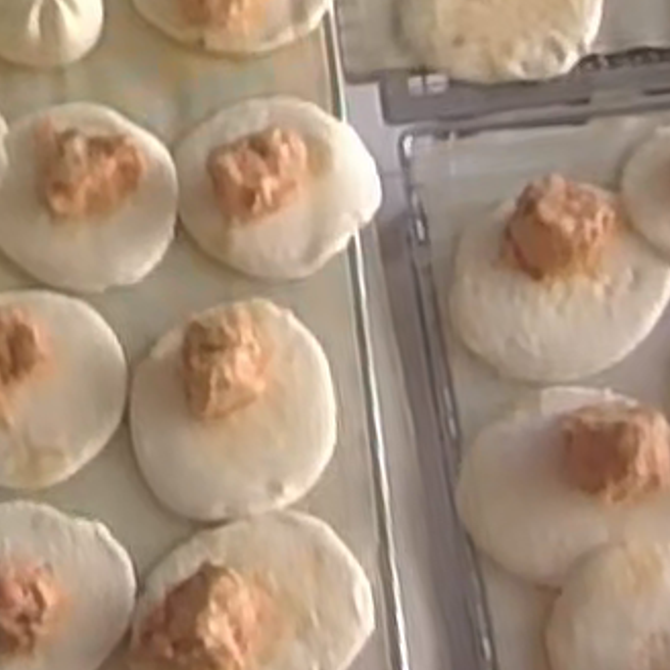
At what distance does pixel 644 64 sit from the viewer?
72.5cm

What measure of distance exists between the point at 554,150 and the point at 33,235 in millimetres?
249

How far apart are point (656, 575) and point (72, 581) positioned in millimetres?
241

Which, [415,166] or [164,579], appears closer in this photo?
[164,579]

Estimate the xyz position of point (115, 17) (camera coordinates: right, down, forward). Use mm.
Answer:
(-106, -153, 695)

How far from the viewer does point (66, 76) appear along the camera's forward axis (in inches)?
27.10

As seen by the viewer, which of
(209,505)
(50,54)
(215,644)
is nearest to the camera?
(215,644)

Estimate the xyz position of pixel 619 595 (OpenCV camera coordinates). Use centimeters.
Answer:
(11.7, 10.7, 58.2)

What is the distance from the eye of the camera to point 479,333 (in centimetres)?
63.2

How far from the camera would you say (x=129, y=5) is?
0.699 metres

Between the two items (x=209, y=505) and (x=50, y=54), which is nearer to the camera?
(x=209, y=505)

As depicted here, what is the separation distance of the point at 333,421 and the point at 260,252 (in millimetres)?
85

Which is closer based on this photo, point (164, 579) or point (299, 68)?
point (164, 579)

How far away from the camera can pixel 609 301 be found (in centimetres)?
63.9

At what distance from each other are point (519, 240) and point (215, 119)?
0.155m

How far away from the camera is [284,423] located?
60.8cm

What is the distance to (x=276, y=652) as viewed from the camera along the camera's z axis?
55.9 cm

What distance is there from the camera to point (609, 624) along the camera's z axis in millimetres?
580

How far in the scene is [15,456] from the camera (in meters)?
0.594

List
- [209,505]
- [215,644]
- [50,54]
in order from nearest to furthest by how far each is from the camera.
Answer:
[215,644] < [209,505] < [50,54]

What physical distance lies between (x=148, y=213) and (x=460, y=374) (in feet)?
0.518

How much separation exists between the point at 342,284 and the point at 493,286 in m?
0.067

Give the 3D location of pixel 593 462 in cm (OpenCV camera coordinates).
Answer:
(10.5, 5.2, 58.2)
